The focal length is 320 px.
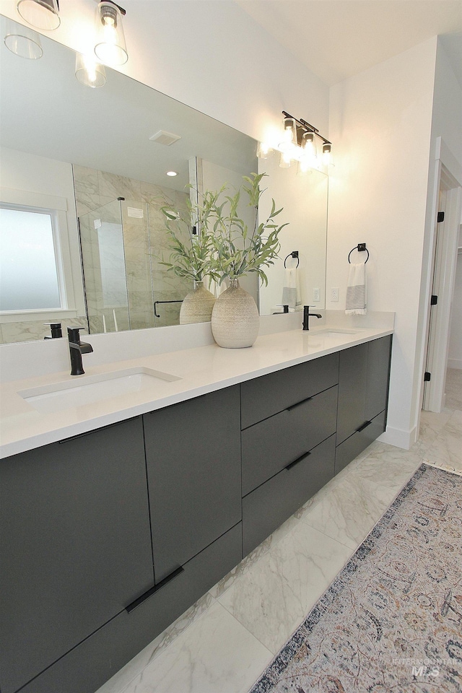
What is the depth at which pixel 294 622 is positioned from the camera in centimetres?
112

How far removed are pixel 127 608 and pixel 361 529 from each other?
1133 mm

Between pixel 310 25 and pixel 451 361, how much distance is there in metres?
4.17

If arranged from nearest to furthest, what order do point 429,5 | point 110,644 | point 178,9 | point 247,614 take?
point 110,644, point 247,614, point 178,9, point 429,5

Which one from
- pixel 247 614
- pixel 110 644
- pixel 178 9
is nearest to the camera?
pixel 110 644

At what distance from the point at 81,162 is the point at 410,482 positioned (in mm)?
2330

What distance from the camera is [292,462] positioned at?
1.46 meters

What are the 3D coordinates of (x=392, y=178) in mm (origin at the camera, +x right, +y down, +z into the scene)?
(1077, -1121, 2154)

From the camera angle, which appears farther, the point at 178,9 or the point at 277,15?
the point at 277,15

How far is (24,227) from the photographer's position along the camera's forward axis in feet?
3.59

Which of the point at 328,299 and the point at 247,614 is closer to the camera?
the point at 247,614

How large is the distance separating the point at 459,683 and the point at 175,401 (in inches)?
46.4

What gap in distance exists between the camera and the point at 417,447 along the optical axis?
2.33 metres

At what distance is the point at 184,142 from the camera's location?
5.10 ft

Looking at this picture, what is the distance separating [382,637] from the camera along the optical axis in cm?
107

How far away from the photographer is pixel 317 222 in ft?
8.11

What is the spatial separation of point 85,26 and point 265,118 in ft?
3.50

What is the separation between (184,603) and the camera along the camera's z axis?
1.07 m

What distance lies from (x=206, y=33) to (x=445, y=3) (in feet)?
4.10

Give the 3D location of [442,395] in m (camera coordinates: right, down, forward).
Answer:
(1.95, 0.46, 2.98)

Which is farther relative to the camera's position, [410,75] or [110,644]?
[410,75]

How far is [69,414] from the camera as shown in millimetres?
790

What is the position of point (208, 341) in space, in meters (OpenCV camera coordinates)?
(-0.12, -0.03, 1.75)
